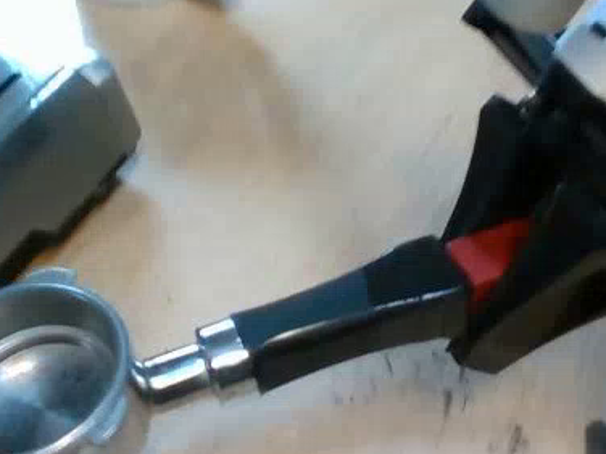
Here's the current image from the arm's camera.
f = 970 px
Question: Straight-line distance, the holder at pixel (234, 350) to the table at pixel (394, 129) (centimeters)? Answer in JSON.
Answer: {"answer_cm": 22.0}

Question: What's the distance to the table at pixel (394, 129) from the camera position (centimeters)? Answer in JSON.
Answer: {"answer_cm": 47.3}

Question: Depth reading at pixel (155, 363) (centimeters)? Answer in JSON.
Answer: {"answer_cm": 28.0}

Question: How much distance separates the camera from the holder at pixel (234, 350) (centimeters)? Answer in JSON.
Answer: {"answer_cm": 27.9}

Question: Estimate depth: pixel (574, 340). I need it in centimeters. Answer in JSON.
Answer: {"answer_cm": 37.8}

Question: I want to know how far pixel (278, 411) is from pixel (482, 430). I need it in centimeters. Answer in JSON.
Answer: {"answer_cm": 7.3}

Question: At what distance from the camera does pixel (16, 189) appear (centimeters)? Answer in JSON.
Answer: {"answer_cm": 36.9}

